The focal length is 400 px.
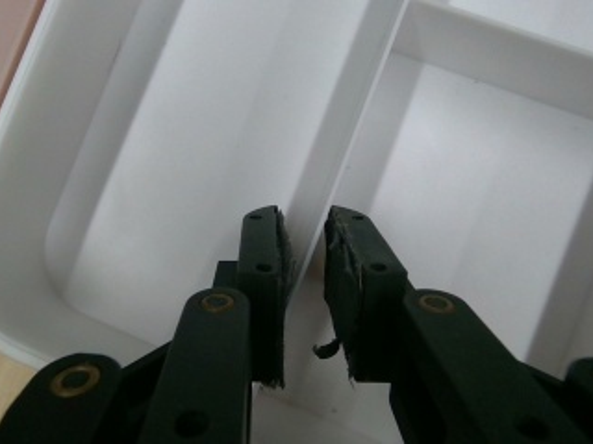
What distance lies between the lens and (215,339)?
0.196 feet

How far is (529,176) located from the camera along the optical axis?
5.64 inches

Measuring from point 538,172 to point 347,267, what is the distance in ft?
0.318

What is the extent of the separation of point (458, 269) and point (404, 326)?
0.075m

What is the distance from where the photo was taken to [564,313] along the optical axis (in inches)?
5.23

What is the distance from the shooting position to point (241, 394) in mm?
50

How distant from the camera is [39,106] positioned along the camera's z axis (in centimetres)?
10.5

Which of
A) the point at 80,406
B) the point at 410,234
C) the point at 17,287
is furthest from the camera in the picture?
the point at 410,234

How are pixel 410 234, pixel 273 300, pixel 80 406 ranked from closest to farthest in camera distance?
pixel 80 406 < pixel 273 300 < pixel 410 234

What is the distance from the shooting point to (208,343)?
0.194 feet

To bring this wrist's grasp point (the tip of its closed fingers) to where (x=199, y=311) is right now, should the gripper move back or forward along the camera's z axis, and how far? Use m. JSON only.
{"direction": "back", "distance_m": 0.048}

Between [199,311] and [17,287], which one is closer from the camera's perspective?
[199,311]

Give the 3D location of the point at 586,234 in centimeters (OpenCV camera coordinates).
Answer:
(10.0, 0.4, 14.4)

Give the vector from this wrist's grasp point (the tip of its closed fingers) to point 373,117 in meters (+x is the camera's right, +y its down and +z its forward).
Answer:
(0.024, -0.044, 0.029)

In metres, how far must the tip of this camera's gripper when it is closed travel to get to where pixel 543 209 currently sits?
0.089

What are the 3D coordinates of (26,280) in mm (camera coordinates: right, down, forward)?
(-71, 15, 101)

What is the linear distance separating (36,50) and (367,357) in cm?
10.7

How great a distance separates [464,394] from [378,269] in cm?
3.0

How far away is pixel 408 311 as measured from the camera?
6.9cm

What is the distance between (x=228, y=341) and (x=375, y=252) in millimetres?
36

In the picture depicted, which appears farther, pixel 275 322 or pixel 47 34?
pixel 47 34

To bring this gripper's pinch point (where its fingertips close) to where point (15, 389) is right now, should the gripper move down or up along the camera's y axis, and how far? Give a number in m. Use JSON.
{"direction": "down", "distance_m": 0.087}

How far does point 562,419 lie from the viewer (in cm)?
4.9

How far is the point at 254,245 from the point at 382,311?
28mm

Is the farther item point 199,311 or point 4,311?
point 4,311

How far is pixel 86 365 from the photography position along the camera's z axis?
5.6cm

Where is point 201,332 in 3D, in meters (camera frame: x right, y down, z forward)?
(-0.015, 0.017, 0.061)
